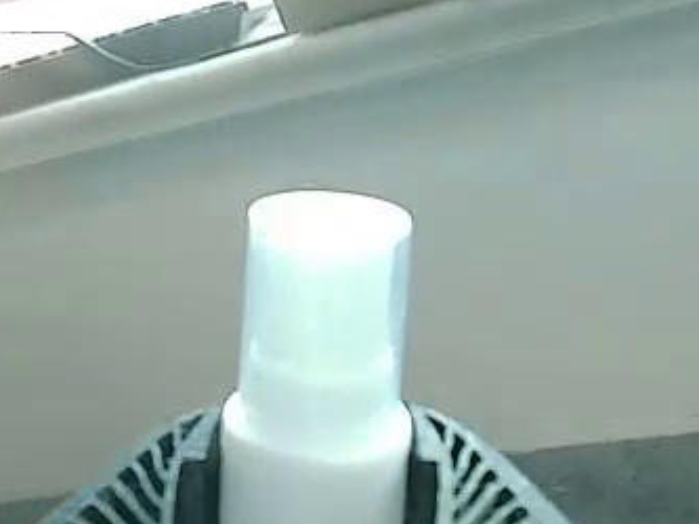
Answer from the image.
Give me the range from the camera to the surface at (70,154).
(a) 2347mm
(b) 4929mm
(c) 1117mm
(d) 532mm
(d) 532mm
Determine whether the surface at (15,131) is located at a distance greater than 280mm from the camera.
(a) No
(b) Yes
(b) Yes
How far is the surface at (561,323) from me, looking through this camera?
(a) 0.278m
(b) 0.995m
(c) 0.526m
(c) 0.526m
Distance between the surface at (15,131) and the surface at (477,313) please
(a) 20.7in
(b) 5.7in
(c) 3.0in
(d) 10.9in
(d) 10.9in
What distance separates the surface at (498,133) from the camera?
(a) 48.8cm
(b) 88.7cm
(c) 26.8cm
(a) 48.8cm
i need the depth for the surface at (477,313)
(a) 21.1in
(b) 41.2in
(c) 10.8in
(a) 21.1in
